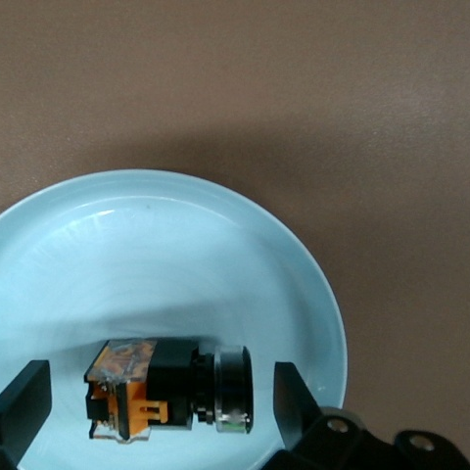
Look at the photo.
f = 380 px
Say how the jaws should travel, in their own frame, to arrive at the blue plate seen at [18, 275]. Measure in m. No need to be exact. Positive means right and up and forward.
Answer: -0.06, 0.05, 0.01
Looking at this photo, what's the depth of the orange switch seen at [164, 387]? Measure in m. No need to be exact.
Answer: 0.15
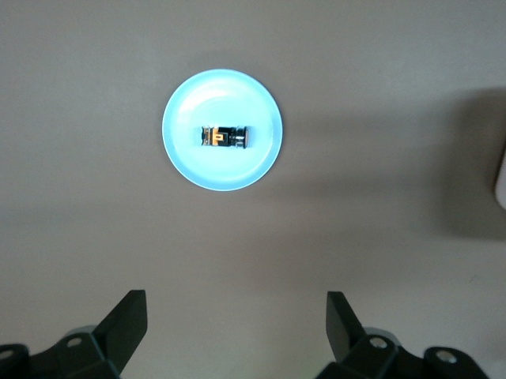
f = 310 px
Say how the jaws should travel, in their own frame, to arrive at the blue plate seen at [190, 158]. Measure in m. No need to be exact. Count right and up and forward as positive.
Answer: -0.10, 0.09, 0.34
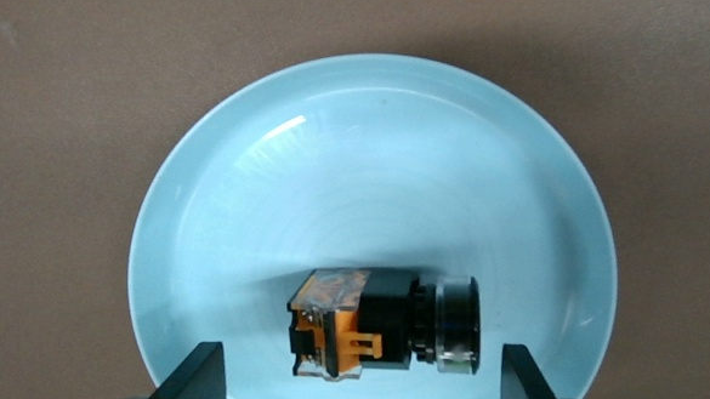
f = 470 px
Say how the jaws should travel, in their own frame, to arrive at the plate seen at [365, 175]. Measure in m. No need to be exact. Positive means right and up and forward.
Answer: 0.00, 0.07, 0.02
